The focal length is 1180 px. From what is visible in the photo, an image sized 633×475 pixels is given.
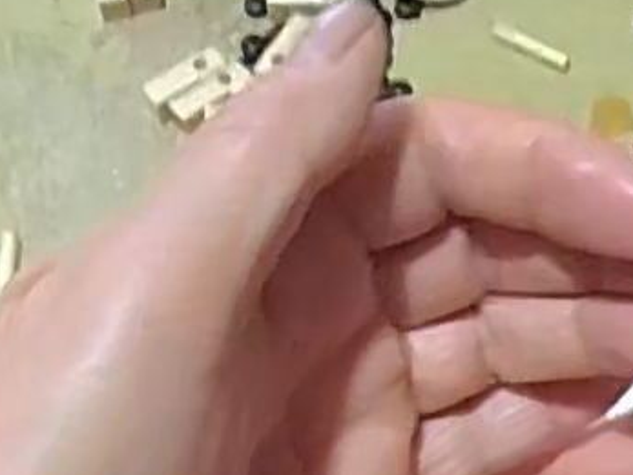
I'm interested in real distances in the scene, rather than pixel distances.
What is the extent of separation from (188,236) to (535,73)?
0.28 m

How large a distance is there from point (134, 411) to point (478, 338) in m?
0.08

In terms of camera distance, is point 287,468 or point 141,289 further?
point 287,468

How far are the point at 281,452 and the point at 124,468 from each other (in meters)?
0.05

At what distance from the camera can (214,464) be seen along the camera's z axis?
0.522 feet

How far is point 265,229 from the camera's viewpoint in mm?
162

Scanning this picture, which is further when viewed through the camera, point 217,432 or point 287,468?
point 287,468

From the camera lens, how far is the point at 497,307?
8.34 inches

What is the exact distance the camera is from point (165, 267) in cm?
15.6

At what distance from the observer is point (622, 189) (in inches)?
7.04

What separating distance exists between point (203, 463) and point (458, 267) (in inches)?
2.66

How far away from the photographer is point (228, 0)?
45.3 cm

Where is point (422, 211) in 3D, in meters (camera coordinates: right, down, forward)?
(0.017, -0.004, 0.194)

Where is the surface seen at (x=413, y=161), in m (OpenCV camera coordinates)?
(0.016, -0.012, 0.191)

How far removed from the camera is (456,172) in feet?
0.62

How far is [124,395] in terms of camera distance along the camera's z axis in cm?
14.9

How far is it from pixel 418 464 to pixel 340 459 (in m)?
0.02

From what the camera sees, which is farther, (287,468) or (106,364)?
(287,468)

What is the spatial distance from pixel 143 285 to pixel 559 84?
0.944ft

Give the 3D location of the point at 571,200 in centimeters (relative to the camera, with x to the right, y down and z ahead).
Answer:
(4.0, -0.6, 18.2)

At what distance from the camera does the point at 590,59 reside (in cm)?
41.9
